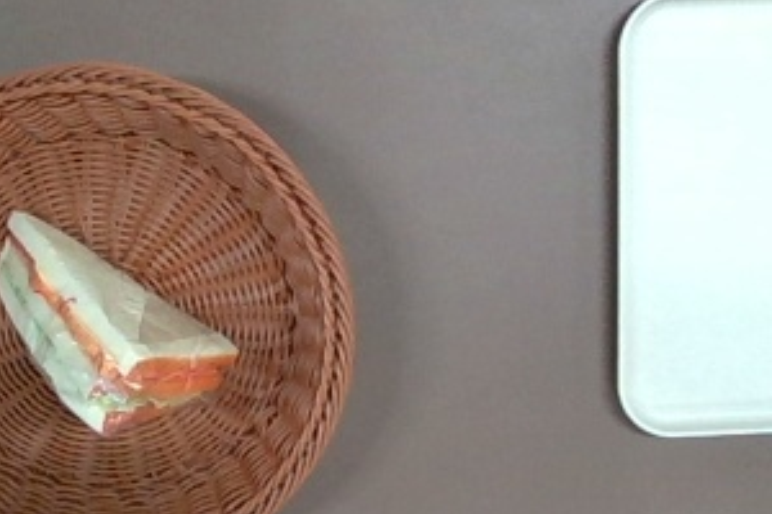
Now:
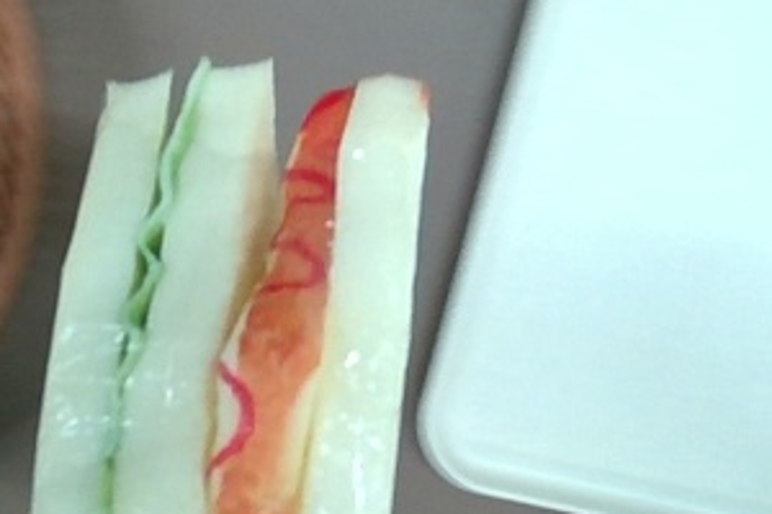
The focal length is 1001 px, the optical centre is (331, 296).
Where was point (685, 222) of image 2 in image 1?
[754, 220]
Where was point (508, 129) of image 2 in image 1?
[621, 194]
